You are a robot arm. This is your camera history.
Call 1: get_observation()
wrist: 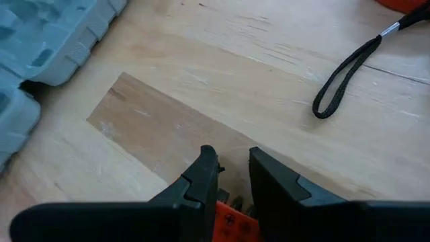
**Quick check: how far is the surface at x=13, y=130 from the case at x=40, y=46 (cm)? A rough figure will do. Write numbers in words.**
six centimetres

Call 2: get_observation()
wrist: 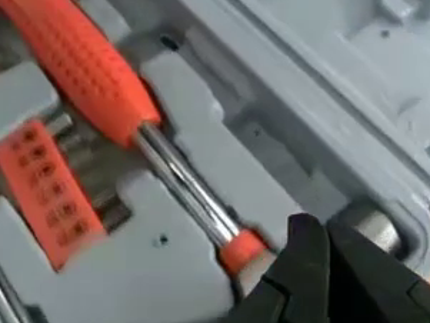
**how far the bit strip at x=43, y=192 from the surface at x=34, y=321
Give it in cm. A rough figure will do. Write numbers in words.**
four centimetres

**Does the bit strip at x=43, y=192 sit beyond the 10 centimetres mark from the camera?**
yes

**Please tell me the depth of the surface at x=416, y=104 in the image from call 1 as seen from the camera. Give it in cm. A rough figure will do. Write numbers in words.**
ten centimetres

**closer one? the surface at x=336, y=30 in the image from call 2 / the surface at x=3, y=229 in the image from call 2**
the surface at x=3, y=229 in the image from call 2

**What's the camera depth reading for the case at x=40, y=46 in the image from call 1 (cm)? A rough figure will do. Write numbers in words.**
sixteen centimetres

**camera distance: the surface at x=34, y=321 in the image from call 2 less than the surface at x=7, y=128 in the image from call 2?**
yes

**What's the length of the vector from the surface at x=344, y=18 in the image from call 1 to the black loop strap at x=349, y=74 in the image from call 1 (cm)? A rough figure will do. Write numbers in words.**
four centimetres

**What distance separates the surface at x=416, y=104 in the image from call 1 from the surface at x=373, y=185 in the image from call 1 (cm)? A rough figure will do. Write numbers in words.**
four centimetres

